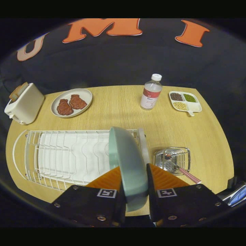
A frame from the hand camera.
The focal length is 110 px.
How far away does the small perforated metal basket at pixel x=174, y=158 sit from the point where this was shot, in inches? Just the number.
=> 12.3
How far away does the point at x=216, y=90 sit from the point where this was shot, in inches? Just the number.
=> 21.2
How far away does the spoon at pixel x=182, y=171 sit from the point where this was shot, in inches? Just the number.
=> 9.8
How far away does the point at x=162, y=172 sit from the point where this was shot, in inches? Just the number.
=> 4.2
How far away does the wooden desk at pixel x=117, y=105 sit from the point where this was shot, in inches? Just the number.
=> 17.8
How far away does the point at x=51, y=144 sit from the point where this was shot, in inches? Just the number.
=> 14.0
